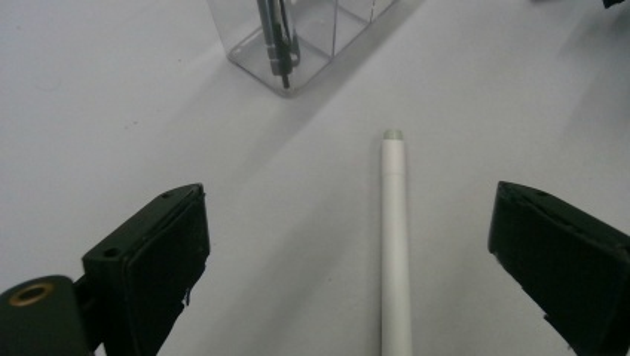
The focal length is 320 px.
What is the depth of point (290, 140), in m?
0.187
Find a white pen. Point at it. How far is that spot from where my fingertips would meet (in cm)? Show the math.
Where the fingertips would meet: pixel (342, 199), depth: about 11.4 cm
White pen: pixel (395, 245), depth: about 15.0 cm
Ahead = object depth - fingertip depth = 15.0 - 11.4 = 3.6 cm
Right of the fingertips: about 2.8 cm
Down from the fingertips: about 2.4 cm
Distance = sqrt(ahead^2 + right^2 + down^2) = sqrt(3.6^2 + 2.8^2 + 2.4^2) = 5.2 cm
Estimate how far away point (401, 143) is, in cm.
17.4
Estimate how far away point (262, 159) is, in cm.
18.2
